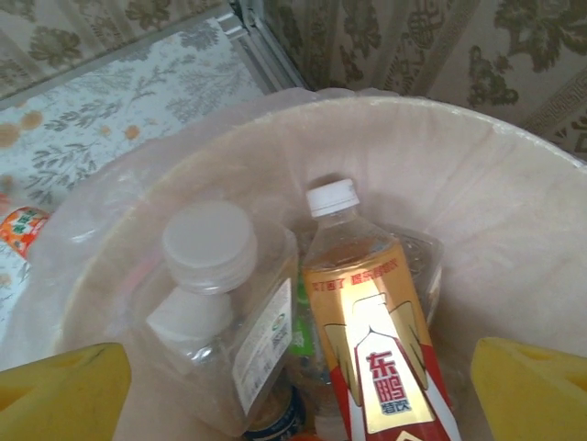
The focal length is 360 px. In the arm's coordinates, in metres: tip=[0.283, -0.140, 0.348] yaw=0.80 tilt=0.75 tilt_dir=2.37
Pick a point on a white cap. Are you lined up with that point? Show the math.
White cap: pixel (326, 199)
Going straight down, the gripper lands at: (297, 342)
Error right in the picture: about 0.019 m
Error up in the picture: about 0.082 m
Picture right, in the arm's axes = (cos(yaw), sin(yaw)) = (cos(0.80), sin(0.80)) = (0.697, 0.717)
Picture up, in the arm's axes = (-sin(yaw), cos(yaw)) = (-0.717, 0.697)
Move = error right * picture right + error up * picture up = 0.019 * (0.697, 0.717) + 0.082 * (-0.717, 0.697) = (-0.046, 0.071) m
New position = tip + move = (0.283, -0.140) + (-0.046, 0.071) = (0.237, -0.069) m
Distance to move = sqrt((-0.046)^2 + 0.071^2) = 0.085 m
Lined up (within 0.02 m)? 0.085 >= 0.02, so no
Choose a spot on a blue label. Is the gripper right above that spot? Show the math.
Blue label: pixel (290, 423)
Going straight down, the gripper lands at: (297, 342)
Error right in the picture: about -0.007 m
Error up in the picture: about -0.065 m
Picture right, in the arm's axes = (cos(yaw), sin(yaw)) = (cos(0.80), sin(0.80)) = (0.697, 0.717)
Picture up, in the arm's axes = (-sin(yaw), cos(yaw)) = (-0.717, 0.697)
Move = error right * picture right + error up * picture up = -0.007 * (0.697, 0.717) + (-0.065) * (-0.717, 0.697) = (0.042, -0.050) m
New position = tip + move = (0.283, -0.140) + (0.042, -0.050) = (0.325, -0.190) m
Distance to move = sqrt(0.042^2 + (-0.050)^2) = 0.065 m
Lined up (within 0.02 m)? 0.065 >= 0.02, so no
